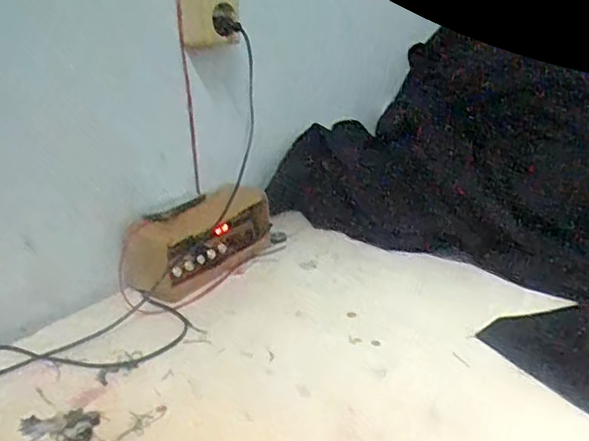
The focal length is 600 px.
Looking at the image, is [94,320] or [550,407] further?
[94,320]

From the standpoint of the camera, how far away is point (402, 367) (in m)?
0.546

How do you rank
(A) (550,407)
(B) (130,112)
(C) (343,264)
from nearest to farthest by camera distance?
(A) (550,407) → (B) (130,112) → (C) (343,264)

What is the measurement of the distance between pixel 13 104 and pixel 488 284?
1.677 feet

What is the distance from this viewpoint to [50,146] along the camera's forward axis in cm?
52.5

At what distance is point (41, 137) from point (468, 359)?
42.3cm

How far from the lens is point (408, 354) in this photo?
1.845ft

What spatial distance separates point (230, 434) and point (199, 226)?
0.909 ft

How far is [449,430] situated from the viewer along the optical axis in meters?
0.472

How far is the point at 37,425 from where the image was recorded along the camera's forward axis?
1.677ft

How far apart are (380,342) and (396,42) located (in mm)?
657

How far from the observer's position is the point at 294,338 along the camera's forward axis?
60.1 centimetres

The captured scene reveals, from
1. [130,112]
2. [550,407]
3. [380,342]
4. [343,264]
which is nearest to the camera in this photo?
[550,407]

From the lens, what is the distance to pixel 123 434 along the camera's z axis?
1.608 feet

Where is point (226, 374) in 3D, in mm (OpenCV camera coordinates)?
(-64, 145, 560)

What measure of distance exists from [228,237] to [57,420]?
0.994ft

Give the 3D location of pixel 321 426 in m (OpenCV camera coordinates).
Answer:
(0.022, 0.168, 0.487)

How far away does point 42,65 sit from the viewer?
47.6cm

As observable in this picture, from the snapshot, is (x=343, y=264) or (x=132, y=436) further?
(x=343, y=264)

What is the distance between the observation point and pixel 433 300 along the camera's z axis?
649mm

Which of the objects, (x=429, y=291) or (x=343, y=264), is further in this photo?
(x=343, y=264)

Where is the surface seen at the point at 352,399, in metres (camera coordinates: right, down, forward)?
(0.050, 0.154, 0.513)

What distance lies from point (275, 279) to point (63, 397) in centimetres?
27.0
